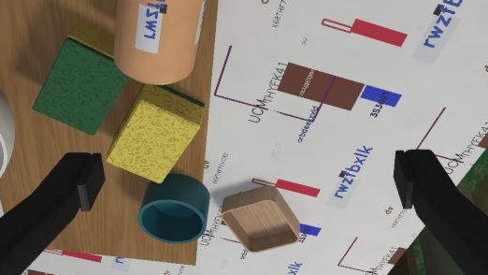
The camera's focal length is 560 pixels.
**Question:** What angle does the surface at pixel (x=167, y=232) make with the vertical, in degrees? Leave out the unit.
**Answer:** 1

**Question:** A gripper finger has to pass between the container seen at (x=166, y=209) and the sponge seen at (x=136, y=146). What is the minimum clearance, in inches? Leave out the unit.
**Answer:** 0.9

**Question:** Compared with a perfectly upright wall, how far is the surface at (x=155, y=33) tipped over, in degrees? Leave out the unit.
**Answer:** 85

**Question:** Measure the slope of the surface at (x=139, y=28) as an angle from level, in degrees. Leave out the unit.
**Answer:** 16

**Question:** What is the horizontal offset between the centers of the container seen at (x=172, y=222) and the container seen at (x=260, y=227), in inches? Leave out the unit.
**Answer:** 4.2

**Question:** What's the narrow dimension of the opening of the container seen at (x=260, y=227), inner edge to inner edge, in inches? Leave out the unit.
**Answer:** 2.7

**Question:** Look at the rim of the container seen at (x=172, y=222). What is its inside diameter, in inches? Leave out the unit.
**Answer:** 2.9

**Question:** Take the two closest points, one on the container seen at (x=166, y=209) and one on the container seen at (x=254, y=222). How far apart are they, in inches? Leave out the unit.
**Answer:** 0.6

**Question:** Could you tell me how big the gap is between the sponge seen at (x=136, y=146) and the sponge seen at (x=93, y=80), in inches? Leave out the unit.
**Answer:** 0.8

